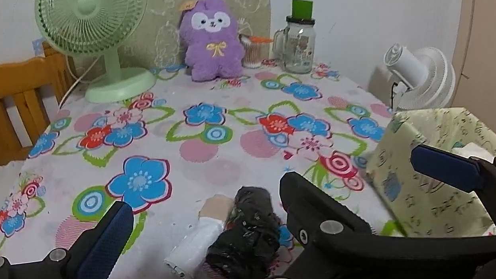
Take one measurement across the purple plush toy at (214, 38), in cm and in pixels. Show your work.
True size ≈ 12.2 cm
Opposite edges: (186, 44), (238, 34)
Apparent size = √((238 - 186)² + (44 - 34)²) = 53 px
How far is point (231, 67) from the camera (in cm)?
54.3
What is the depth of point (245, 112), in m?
0.424
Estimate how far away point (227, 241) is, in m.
0.189
